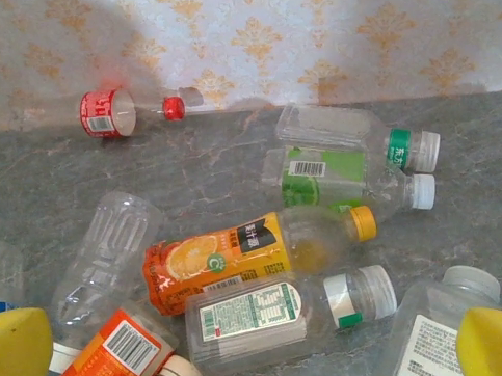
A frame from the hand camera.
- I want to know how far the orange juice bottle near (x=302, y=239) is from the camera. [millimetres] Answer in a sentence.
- The estimated depth of the orange juice bottle from the camera is 342 mm.
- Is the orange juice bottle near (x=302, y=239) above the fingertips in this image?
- Yes.
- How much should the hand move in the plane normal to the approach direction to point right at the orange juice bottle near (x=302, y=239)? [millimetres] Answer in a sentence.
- The in-plane displacement from the gripper axis to the orange juice bottle near (x=302, y=239) amounts to 42 mm right and 126 mm down.
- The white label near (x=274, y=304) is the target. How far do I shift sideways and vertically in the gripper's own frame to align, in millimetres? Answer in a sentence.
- In the gripper's own frame, pointing the fingers straight at the white label near (x=274, y=304) calls for a shift of 16 mm right and 149 mm down.
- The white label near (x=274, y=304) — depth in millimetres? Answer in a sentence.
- By my estimate, the white label near (x=274, y=304) is 305 mm from the camera.
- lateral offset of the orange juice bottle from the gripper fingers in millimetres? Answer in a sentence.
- Measured left/right from the fingertips, the orange juice bottle sits 42 mm right.
